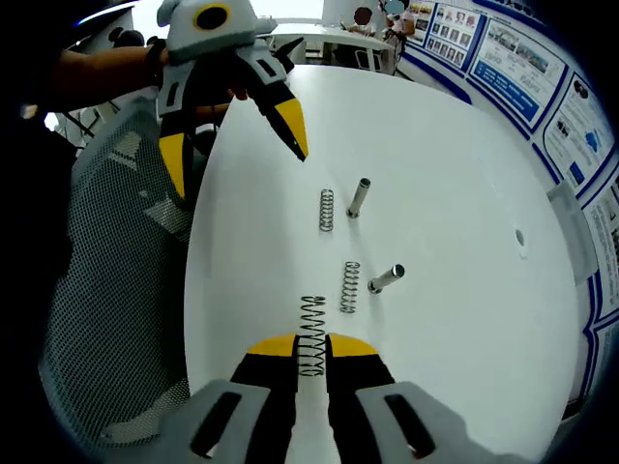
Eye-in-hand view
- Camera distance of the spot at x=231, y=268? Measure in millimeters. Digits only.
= 205
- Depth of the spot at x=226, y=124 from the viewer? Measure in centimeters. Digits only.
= 32.1
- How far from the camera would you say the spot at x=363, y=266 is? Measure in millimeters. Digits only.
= 217
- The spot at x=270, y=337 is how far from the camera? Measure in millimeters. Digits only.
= 177
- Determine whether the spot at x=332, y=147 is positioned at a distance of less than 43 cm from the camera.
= yep
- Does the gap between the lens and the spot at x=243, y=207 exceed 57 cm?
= nope
